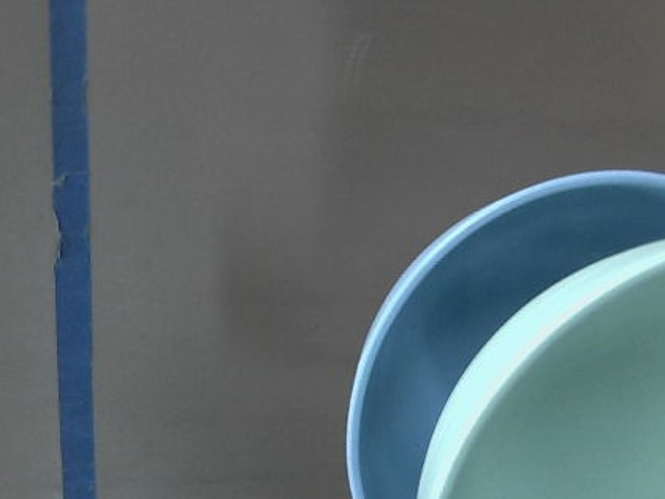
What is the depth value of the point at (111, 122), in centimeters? Its depth is about 21.9 cm.
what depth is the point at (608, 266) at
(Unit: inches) The depth is 5.8 in.
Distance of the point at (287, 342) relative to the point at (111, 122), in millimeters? About 84 mm, straight-line.
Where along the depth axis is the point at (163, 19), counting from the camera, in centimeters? The camera is 21.7 cm from the point at (163, 19).
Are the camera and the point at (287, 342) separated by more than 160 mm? Yes.
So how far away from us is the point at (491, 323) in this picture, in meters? Looks like 0.220 m.
